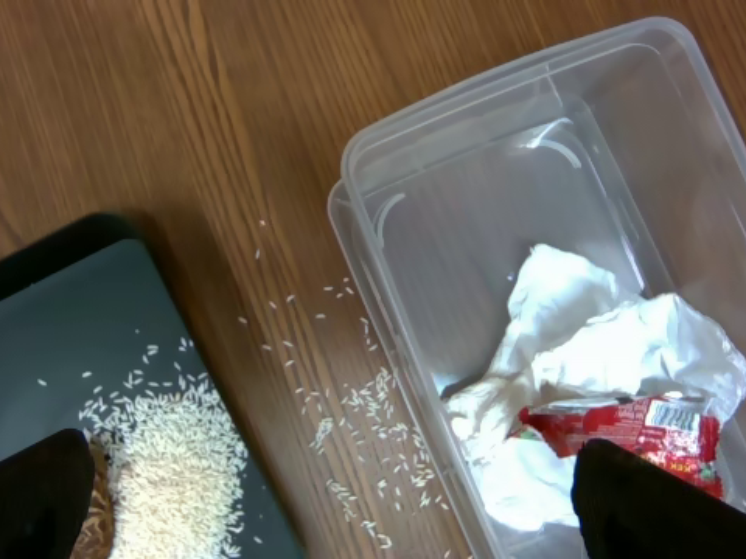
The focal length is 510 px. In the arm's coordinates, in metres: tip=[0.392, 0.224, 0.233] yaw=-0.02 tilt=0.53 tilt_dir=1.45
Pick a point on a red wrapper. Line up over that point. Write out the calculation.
Red wrapper: pixel (622, 427)
Going straight down, the gripper lands at: (314, 360)
Offset right in the image: about 0.179 m
Offset up in the image: about -0.035 m
Image right, in the arm's axes = (cos(yaw), sin(yaw)) = (cos(-0.02), sin(-0.02)) = (1.000, -0.020)
Image up, in the arm's axes = (-sin(yaw), cos(yaw)) = (0.020, 1.000)
Move = offset right * image right + offset up * image up = 0.179 * (1.000, -0.020) + (-0.035) * (0.020, 1.000) = (0.178, -0.039) m
Target = tip + move = (0.392, 0.224) + (0.178, -0.039) = (0.570, 0.185) m
Distance to move = sqrt(0.178^2 + (-0.039)^2) = 0.182 m
Lined up before the move (within 0.02 m)? 0.182 >= 0.02, so no
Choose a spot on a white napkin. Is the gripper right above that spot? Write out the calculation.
White napkin: pixel (583, 342)
Going straight down, the gripper lands at: (314, 360)
Offset right in the image: about 0.158 m
Offset up in the image: about 0.014 m
Image right, in the arm's axes = (cos(yaw), sin(yaw)) = (cos(-0.02), sin(-0.02)) = (1.000, -0.020)
Image up, in the arm's axes = (-sin(yaw), cos(yaw)) = (0.020, 1.000)
Move = offset right * image right + offset up * image up = 0.158 * (1.000, -0.020) + 0.014 * (0.020, 1.000) = (0.158, 0.011) m
Target = tip + move = (0.392, 0.224) + (0.158, 0.011) = (0.550, 0.235) m
Distance to move = sqrt(0.158^2 + 0.011^2) = 0.158 m
Lined up (within 0.02 m)? 0.158 >= 0.02, so no
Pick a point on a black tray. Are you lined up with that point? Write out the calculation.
Black tray: pixel (22, 342)
Going straight down, the gripper lands at: (314, 360)
Offset right in the image: about -0.187 m
Offset up in the image: about 0.010 m
Image right, in the arm's axes = (cos(yaw), sin(yaw)) = (cos(-0.02), sin(-0.02)) = (1.000, -0.020)
Image up, in the arm's axes = (-sin(yaw), cos(yaw)) = (0.020, 1.000)
Move = offset right * image right + offset up * image up = -0.187 * (1.000, -0.020) + 0.010 * (0.020, 1.000) = (-0.187, 0.014) m
Target = tip + move = (0.392, 0.224) + (-0.187, 0.014) = (0.205, 0.238) m
Distance to move = sqrt((-0.187)^2 + 0.014^2) = 0.188 m
Lined up (within 0.02 m)? 0.188 >= 0.02, so no
